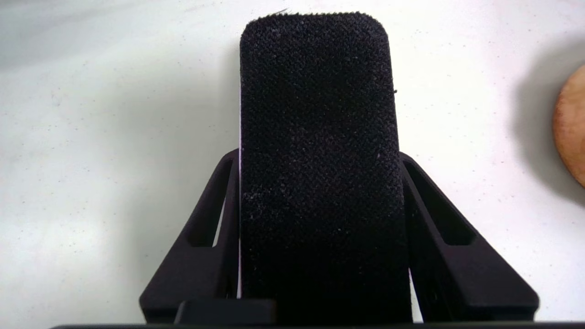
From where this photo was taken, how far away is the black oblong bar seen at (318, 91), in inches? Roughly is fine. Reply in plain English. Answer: Along the camera's viewing axis, the black oblong bar seen at (318, 91) is 4 inches out.
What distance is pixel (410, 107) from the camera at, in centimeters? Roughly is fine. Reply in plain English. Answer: Looking through the camera, pixel (410, 107) is about 13 centimeters away.
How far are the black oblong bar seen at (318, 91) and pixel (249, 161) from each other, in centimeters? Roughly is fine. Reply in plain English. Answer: The black oblong bar seen at (318, 91) and pixel (249, 161) sit about 4 centimeters from each other.
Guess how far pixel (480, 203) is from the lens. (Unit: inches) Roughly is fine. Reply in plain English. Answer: The distance from the camera to pixel (480, 203) is 5 inches.
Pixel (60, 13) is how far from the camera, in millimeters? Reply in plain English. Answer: Along the camera's viewing axis, pixel (60, 13) is 149 millimeters out.
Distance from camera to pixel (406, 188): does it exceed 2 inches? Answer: Yes.
